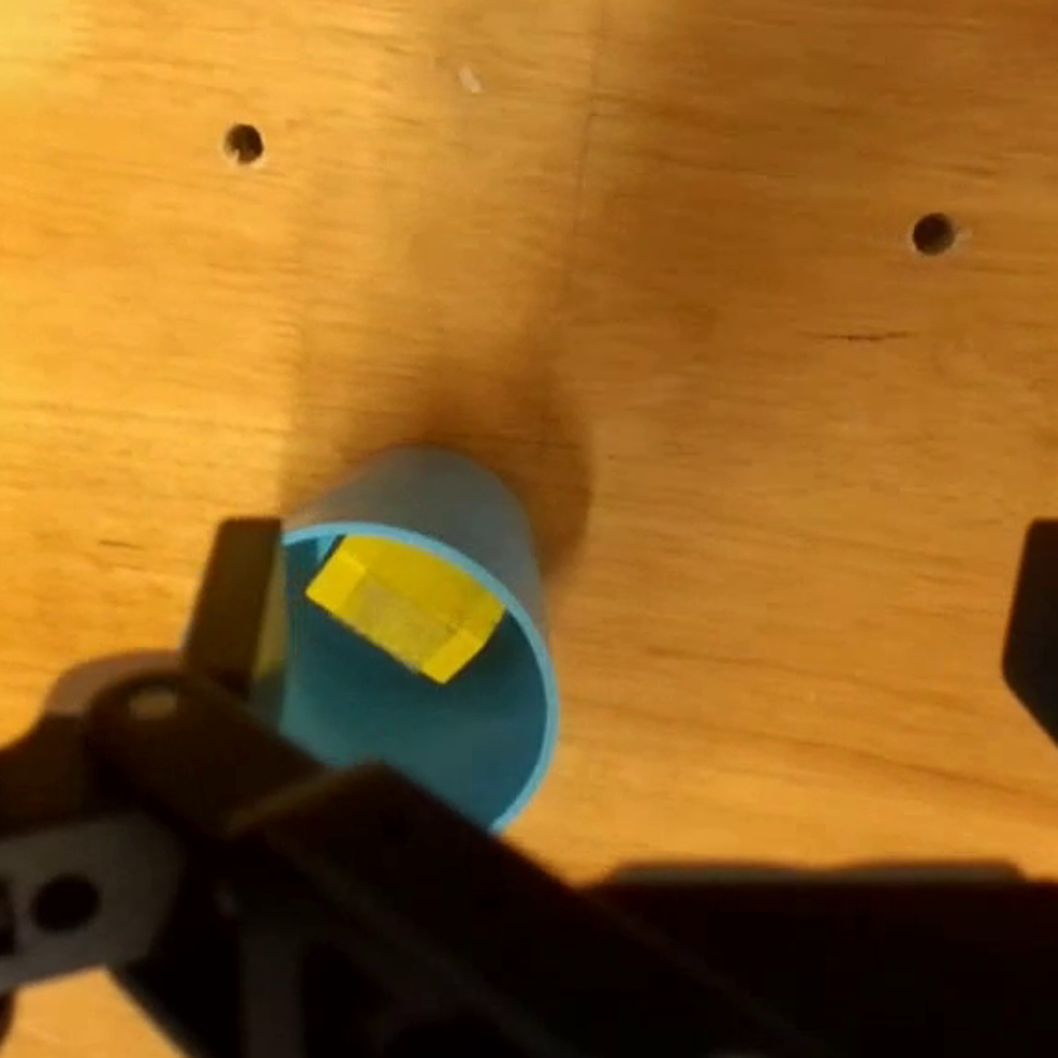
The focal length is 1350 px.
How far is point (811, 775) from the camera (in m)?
0.350
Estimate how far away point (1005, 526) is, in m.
0.323
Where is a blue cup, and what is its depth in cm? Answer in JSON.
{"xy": [465, 728], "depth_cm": 30.9}
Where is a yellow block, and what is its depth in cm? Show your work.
Location: (400, 596)
Endpoints: (334, 551), (480, 649)
Apparent size = √((480 − 334)² + (649 − 551)²) = 176 px
True size ≈ 3.9 cm
Depth = focal length × true size / apparent size = 1350 × 3.9 / 176 = 29.9 cm
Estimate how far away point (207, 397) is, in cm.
34.9
